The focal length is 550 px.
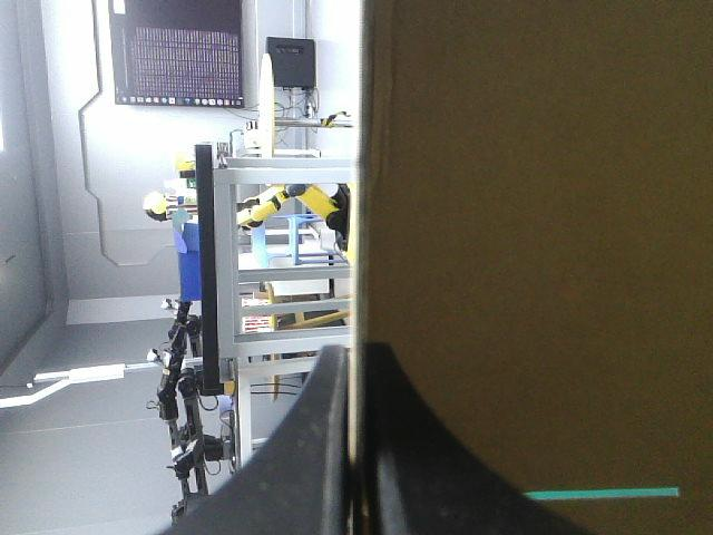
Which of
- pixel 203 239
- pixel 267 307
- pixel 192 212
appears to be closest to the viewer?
pixel 203 239

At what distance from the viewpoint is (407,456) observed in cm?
7.5

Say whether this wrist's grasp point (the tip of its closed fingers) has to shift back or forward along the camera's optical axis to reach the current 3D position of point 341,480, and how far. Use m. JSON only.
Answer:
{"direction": "back", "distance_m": 0.046}

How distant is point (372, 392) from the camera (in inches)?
3.71

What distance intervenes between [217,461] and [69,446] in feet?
5.28

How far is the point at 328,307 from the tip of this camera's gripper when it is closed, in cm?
277.0

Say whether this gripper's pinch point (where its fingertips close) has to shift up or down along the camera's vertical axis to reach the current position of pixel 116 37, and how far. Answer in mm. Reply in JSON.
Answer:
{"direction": "up", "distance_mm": 1605}

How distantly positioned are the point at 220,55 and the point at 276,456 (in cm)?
476.9

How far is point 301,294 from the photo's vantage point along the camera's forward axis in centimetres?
312.4

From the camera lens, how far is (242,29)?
4468mm

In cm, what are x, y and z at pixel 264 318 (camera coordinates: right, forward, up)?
(-43.2, 271.8, -38.6)

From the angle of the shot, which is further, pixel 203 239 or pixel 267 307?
pixel 267 307

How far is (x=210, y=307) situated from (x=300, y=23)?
361.2 centimetres

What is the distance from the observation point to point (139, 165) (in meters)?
4.60

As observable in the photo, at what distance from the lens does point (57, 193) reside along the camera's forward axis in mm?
4531

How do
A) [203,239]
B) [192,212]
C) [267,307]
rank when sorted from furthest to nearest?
[267,307]
[192,212]
[203,239]

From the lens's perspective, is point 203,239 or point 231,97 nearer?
point 203,239

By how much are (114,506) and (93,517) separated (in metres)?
0.11

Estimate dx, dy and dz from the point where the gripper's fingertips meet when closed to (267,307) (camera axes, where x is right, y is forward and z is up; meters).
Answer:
(-0.402, 2.496, -0.288)

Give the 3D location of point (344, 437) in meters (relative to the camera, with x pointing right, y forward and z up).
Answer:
(-0.001, 0.086, -0.031)

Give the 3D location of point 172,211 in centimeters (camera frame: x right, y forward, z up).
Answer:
(-65.9, 202.2, 10.6)

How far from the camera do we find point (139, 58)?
4376 millimetres

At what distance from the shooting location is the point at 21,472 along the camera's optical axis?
3.00 m

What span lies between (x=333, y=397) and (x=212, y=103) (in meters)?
4.74

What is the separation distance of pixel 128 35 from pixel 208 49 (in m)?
0.60

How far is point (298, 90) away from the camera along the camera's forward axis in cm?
430.8
